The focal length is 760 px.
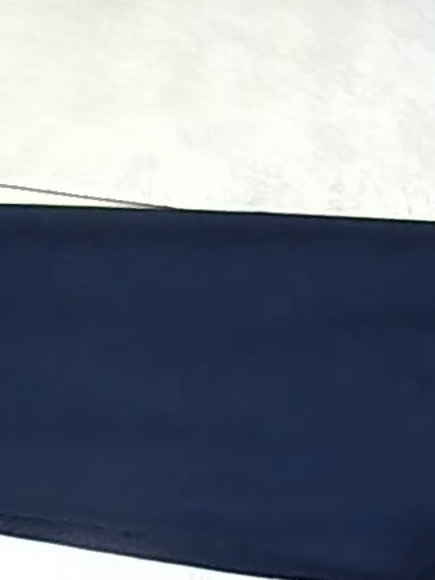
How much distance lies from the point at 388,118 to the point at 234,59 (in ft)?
0.36

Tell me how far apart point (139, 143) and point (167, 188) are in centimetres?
3.8

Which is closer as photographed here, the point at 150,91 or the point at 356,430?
the point at 356,430

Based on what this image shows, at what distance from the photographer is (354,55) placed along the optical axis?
50.7cm

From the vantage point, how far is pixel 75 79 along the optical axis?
50.3 centimetres

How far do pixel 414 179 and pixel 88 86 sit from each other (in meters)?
0.22

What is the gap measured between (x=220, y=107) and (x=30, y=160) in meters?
0.13

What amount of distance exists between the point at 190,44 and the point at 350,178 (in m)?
0.14

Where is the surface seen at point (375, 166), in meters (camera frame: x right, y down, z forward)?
(0.101, -0.080, 0.483)

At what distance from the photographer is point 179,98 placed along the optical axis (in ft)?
1.63

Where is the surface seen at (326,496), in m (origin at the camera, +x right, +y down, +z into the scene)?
(0.058, 0.110, 0.410)

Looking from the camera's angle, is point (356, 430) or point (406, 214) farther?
point (406, 214)

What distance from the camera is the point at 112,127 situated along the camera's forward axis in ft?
1.61

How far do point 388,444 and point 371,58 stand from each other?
0.26 m

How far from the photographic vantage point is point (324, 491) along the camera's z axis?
1.351ft

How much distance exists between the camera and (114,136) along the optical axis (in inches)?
19.22

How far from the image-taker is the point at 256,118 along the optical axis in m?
0.49

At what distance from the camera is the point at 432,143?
48.9 centimetres

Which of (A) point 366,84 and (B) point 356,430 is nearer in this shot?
(B) point 356,430

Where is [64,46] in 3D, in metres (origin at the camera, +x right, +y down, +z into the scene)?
(-0.103, -0.165, 0.510)

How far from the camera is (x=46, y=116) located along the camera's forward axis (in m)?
0.49
